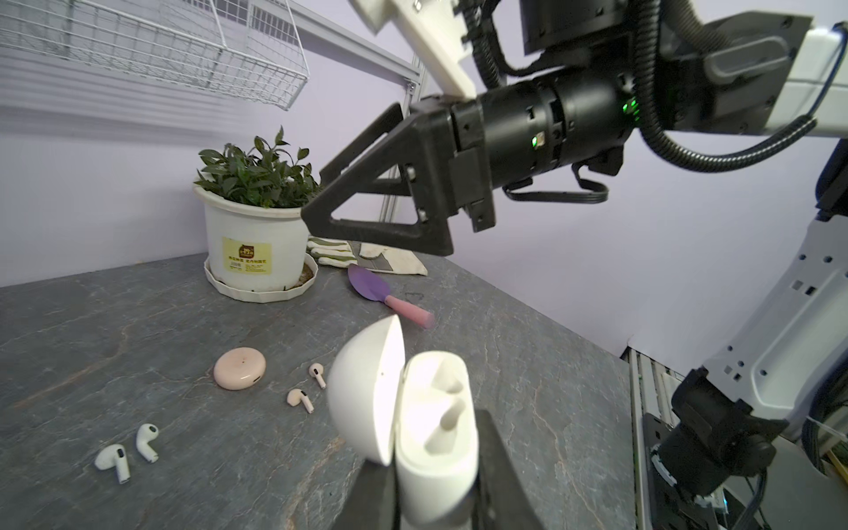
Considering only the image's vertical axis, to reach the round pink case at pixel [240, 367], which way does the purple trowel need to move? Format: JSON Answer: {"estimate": "down"}
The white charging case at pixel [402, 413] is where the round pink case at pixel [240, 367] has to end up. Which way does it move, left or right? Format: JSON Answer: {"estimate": "right"}
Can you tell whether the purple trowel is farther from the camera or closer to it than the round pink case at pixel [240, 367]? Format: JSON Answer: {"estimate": "farther"}
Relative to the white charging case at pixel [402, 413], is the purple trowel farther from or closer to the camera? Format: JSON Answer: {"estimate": "farther"}
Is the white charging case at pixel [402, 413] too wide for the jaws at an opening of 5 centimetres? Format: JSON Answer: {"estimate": false}
